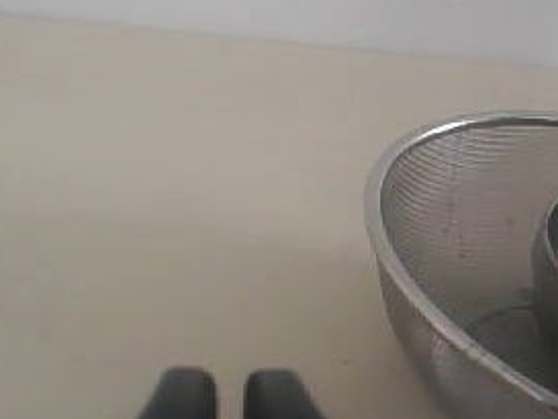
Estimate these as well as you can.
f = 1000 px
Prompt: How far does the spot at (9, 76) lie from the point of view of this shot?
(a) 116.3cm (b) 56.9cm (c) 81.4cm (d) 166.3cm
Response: b

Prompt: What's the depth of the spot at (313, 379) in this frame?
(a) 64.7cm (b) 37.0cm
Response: b

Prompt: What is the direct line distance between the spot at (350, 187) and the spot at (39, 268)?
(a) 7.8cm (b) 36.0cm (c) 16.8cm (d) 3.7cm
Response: c

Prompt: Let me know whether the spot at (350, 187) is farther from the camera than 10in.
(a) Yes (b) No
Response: a

